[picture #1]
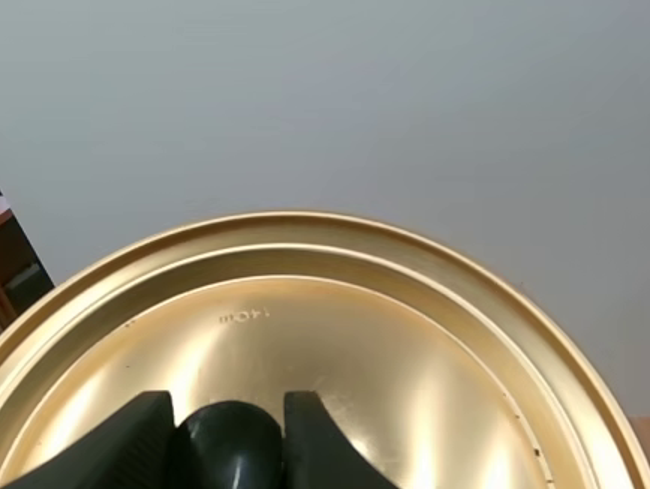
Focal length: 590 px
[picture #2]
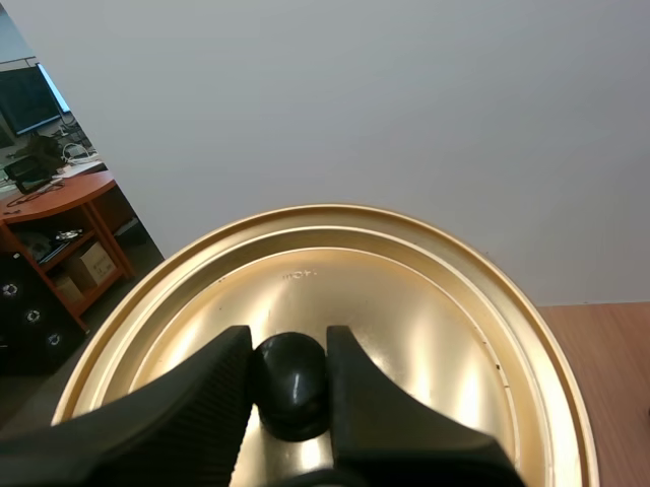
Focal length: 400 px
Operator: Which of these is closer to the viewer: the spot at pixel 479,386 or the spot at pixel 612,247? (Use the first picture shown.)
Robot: The spot at pixel 479,386.
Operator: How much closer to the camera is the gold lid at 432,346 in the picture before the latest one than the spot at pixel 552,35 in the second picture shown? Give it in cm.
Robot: 19.8 cm.
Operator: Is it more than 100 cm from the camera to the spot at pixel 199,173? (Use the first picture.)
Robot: No.
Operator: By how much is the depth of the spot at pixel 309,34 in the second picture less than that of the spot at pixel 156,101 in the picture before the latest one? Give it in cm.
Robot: 7.3 cm.
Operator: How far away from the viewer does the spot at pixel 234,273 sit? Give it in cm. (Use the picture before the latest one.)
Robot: 17.5 cm.
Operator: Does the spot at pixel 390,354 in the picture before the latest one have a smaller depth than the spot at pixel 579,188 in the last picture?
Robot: Yes.
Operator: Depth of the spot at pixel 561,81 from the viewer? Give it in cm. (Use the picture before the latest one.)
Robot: 40.5 cm.
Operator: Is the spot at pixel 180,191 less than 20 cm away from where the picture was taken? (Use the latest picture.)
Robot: No.
